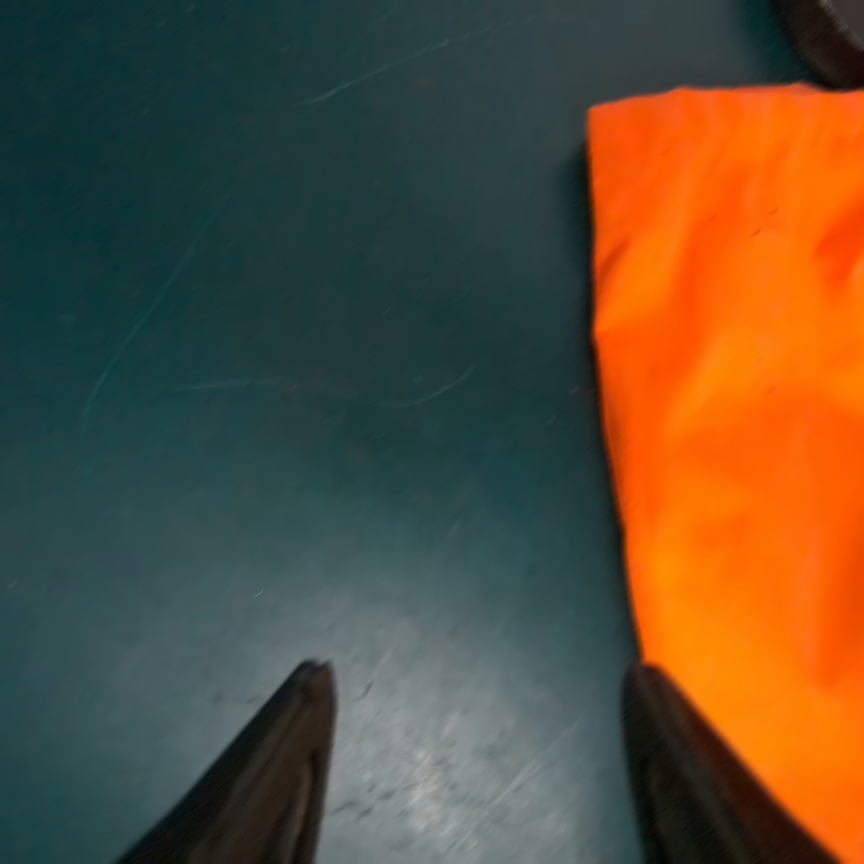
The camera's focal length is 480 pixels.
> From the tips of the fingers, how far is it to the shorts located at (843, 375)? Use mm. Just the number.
175
